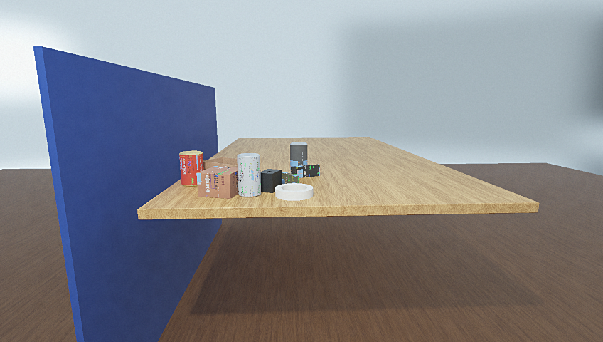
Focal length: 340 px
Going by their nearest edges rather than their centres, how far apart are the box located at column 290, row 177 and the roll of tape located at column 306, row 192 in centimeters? 4 centimetres
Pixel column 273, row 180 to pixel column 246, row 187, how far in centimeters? 9 centimetres
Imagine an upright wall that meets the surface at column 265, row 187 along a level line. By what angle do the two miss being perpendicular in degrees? 90 degrees
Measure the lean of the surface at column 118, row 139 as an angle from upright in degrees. 0 degrees
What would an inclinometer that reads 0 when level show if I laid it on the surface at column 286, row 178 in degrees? 89 degrees
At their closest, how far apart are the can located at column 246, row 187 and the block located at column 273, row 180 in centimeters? 1 centimetre
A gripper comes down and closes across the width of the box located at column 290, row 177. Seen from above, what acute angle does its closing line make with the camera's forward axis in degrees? 52 degrees
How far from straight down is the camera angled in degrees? 79 degrees
